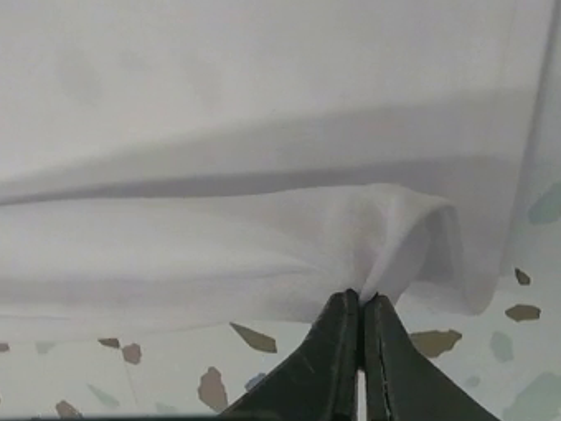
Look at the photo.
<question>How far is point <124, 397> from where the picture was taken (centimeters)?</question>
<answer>Depth: 26.2 cm.</answer>
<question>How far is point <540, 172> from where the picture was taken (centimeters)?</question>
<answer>Depth: 17.3 cm.</answer>
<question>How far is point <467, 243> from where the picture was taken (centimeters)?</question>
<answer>Depth: 18.8 cm.</answer>
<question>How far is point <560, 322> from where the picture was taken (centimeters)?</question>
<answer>Depth: 18.8 cm.</answer>
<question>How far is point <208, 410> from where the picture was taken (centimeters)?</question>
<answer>Depth: 25.0 cm.</answer>
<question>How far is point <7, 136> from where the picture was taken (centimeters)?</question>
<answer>Depth: 22.8 cm.</answer>
